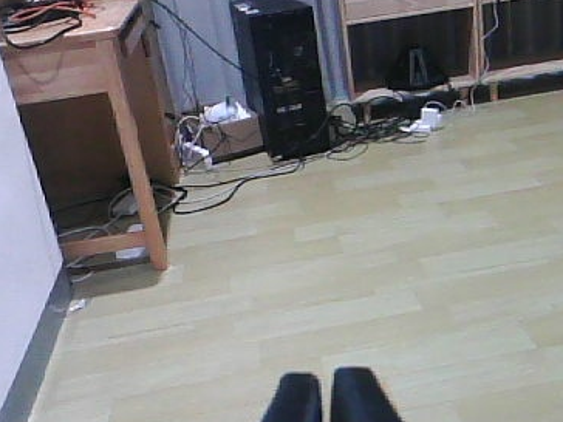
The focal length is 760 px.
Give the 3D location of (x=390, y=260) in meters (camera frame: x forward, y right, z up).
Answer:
(2.172, 0.312, -0.142)

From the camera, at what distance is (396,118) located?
3.356 m

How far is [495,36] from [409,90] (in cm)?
61.0

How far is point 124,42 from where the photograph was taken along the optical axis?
2.288m

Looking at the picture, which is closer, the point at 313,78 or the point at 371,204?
the point at 371,204

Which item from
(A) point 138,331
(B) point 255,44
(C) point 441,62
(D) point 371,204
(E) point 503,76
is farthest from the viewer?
(C) point 441,62

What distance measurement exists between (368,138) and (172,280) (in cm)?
127.9

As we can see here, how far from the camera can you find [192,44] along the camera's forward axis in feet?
11.834

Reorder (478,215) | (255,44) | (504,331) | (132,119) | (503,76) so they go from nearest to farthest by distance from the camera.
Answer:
(504,331), (132,119), (478,215), (255,44), (503,76)

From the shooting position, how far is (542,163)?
269.0 centimetres

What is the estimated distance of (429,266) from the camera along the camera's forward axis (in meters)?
2.106

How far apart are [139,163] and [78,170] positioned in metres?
0.865

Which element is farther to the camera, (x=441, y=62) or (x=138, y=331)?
(x=441, y=62)

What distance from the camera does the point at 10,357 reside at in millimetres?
1707

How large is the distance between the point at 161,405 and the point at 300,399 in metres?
1.676

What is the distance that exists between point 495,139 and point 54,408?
1952mm

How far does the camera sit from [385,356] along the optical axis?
1737 mm

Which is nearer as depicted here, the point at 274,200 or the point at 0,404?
the point at 0,404

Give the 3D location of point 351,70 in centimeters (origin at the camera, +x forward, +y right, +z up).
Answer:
(365.2, 33.6, 66.9)

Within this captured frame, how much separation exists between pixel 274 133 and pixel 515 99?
1.153 metres

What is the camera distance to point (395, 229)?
2359mm

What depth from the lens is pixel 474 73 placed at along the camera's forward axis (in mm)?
3414

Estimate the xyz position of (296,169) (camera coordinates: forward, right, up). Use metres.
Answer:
(2.998, 0.058, 0.162)
